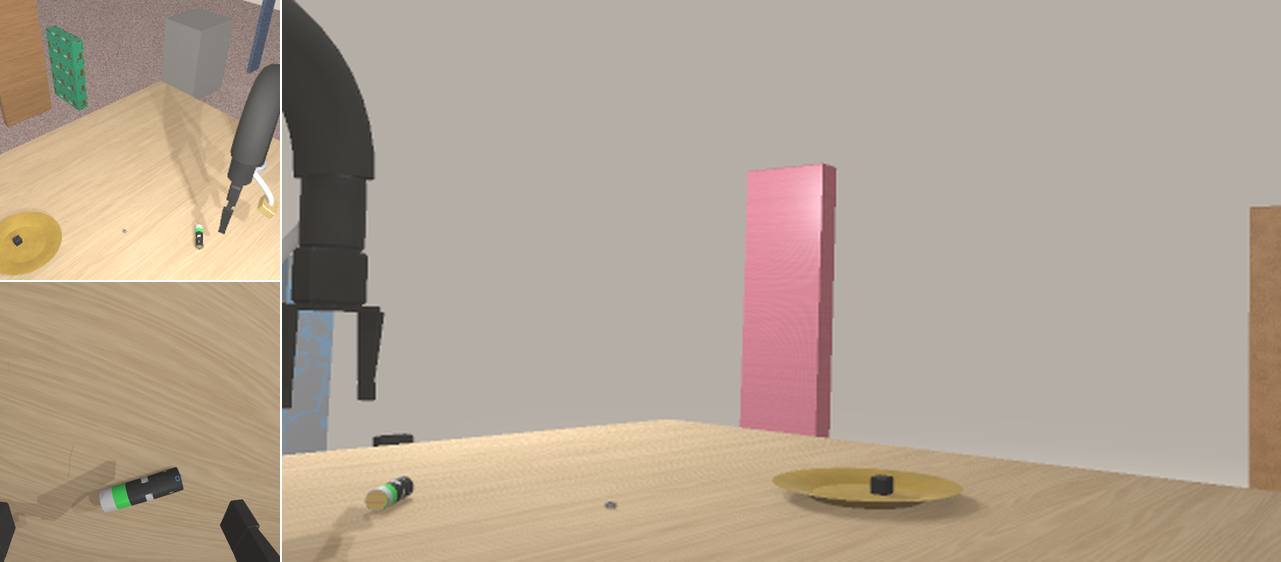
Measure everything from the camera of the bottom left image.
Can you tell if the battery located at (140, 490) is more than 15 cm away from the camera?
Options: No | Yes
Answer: Yes
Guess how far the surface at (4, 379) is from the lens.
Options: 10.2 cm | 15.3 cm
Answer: 15.3 cm
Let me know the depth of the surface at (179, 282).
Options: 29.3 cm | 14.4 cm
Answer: 14.4 cm
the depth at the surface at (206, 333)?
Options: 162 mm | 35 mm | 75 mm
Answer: 162 mm
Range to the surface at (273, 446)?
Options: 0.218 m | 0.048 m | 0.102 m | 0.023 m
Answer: 0.218 m
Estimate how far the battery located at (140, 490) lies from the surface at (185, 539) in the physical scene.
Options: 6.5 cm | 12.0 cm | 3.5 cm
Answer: 12.0 cm
